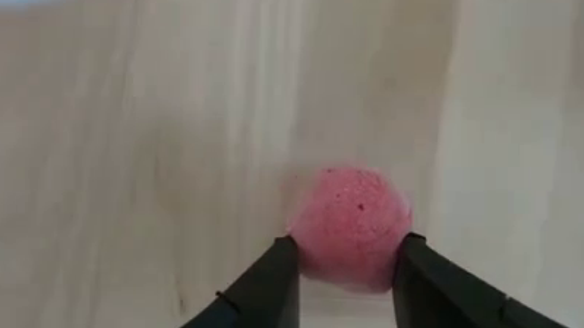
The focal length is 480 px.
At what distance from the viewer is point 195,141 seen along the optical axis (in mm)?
131

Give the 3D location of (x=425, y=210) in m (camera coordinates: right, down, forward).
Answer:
(0.042, 0.015, 0.149)

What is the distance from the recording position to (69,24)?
123 mm

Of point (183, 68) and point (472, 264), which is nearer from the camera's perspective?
point (183, 68)

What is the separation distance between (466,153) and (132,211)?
10.4cm

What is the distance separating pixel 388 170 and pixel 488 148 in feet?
0.12

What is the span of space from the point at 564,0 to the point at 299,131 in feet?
0.35

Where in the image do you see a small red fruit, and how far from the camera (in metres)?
(350, 226), 0.104 metres

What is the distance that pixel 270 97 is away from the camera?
0.14 meters

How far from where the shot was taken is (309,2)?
139 millimetres

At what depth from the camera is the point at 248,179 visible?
0.14 meters

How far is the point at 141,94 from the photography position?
0.418 ft

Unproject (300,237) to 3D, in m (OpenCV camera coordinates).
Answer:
(0.002, 0.016, 0.104)

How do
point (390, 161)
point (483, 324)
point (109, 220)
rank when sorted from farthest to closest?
point (390, 161), point (109, 220), point (483, 324)

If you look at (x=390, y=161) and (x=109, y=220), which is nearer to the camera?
(x=109, y=220)

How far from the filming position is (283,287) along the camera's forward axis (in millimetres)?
77

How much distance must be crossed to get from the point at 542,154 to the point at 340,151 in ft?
0.24

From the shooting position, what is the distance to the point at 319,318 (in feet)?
0.46
